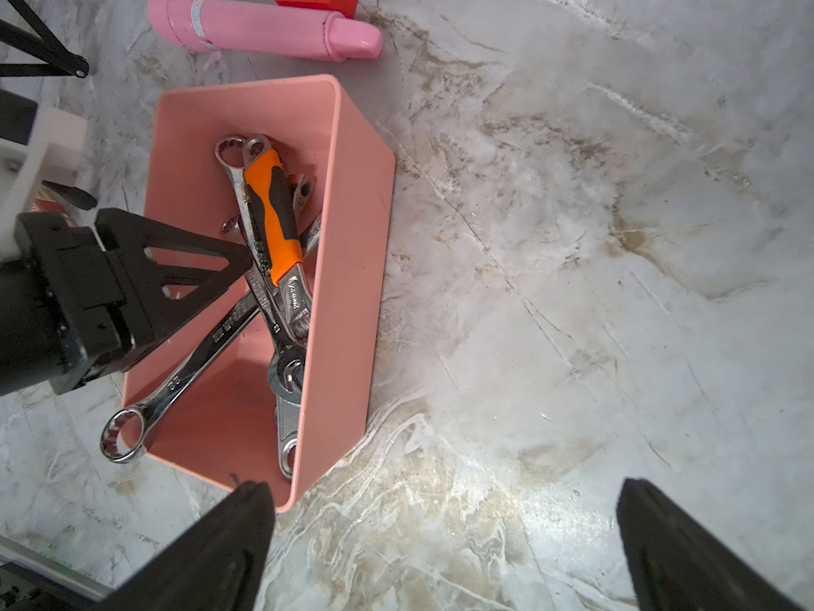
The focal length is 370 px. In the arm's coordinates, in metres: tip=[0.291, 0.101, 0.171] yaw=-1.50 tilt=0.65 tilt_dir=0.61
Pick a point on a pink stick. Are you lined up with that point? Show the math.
Pink stick: at (259, 24)
Going straight down, the gripper lands at: (537, 393)
Error right in the picture ≈ -0.208 m
Error up in the picture ≈ 0.264 m
Picture right, in the arm's axes = (cos(yaw), sin(yaw)) = (cos(-1.50), sin(-1.50)) = (0.071, -0.997)
Picture up, in the arm's axes = (-sin(yaw), cos(yaw)) = (0.997, 0.071)
Move = error right × picture right + error up × picture up = -0.208 × (0.071, -0.997) + 0.264 × (0.997, 0.071) = (0.248, 0.226) m
Goal = tip + move = (0.291, 0.101) + (0.248, 0.226) = (0.539, 0.327) m
Distance to move = √(0.248² + 0.226²) = 0.336 m
Lined up (within 0.02 m)? 0.336 ≥ 0.02, so no
